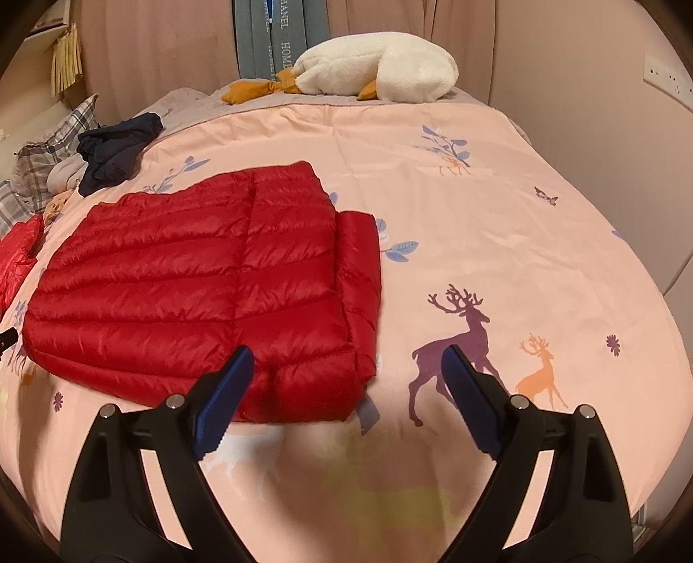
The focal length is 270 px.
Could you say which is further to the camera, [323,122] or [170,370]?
[323,122]

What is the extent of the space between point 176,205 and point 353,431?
0.777 feet

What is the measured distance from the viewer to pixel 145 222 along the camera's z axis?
0.614 feet

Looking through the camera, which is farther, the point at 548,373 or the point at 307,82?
the point at 307,82

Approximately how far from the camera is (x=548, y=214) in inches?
12.47

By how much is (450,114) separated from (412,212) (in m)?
0.446

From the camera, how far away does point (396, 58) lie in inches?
20.18

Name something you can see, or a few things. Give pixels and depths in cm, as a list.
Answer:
- white plush goose (381, 70): 52.2 cm
- pink bedspread (541, 260): 25.3 cm

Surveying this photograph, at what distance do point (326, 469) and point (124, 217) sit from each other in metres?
0.290

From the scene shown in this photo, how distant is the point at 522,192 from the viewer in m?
0.357

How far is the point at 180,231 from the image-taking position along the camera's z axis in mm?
182

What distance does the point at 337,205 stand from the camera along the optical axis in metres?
0.336

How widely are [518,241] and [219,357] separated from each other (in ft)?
1.086

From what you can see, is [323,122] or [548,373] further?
[323,122]

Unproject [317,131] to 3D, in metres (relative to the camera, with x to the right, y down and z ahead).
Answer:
(-0.067, -0.326, 0.539)

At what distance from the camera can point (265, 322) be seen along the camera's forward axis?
0.499 ft

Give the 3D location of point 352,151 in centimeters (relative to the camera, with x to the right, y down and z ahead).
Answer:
(1.1, -22.8, 45.5)

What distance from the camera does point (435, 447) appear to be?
14.1cm
